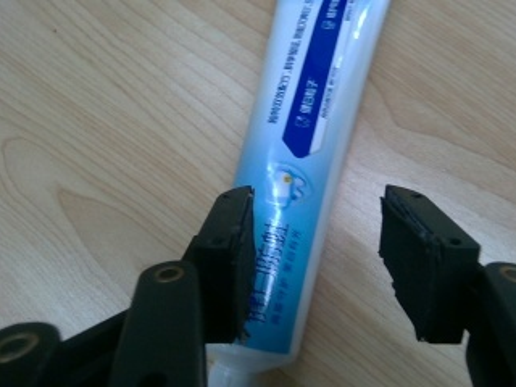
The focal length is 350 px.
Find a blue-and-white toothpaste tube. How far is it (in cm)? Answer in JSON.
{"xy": [324, 31], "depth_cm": 14.1}
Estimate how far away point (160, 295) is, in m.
0.062
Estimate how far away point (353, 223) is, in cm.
14.9
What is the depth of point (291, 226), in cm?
13.2
